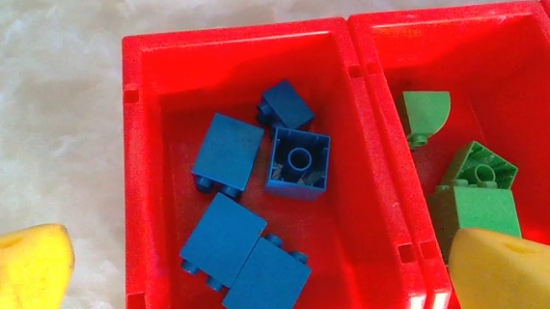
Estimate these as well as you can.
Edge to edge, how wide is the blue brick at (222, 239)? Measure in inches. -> 1.2 inches
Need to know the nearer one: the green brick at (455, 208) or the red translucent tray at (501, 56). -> The green brick
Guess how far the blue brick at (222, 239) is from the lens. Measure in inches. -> 7.9 inches
